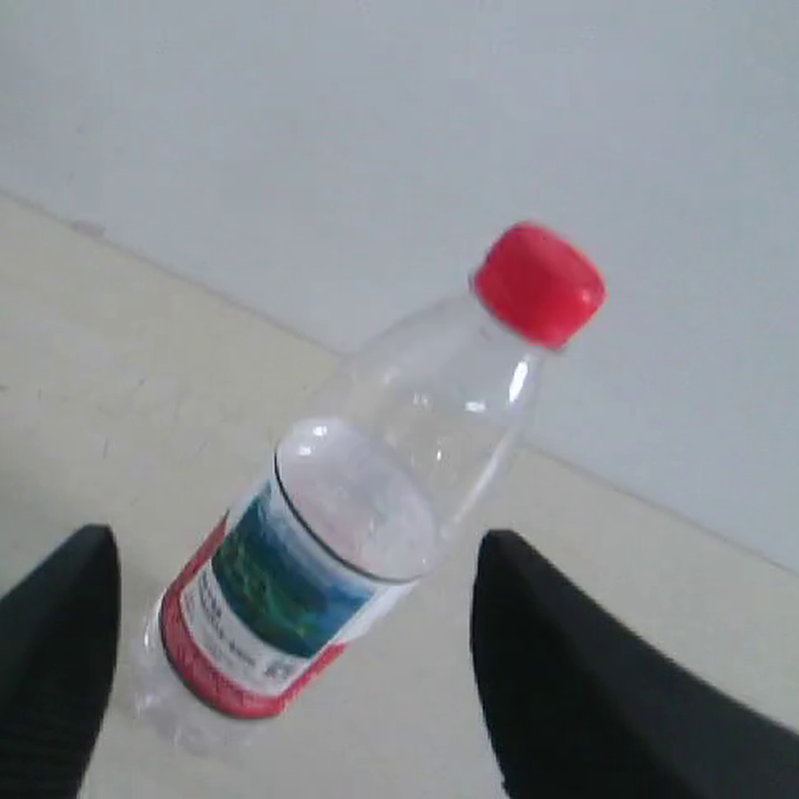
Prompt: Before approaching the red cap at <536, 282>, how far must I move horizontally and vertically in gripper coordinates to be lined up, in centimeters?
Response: The gripper should go 5.2 cm right and 2.4 cm up.

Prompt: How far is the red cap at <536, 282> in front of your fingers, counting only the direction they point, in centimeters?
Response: The red cap at <536, 282>: 7.9 cm.

